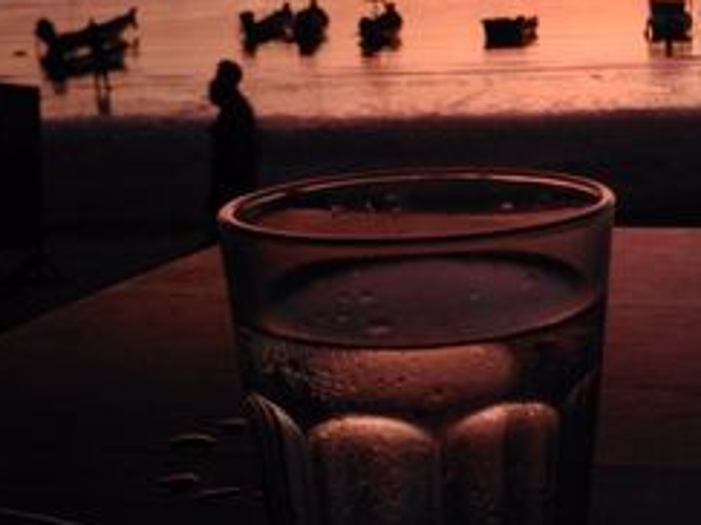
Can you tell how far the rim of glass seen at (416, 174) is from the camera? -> That's 35.9 cm.
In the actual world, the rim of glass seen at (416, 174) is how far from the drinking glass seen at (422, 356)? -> Close to 4.5 cm.
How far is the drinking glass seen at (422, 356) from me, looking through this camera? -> 33.7 cm, roughly.
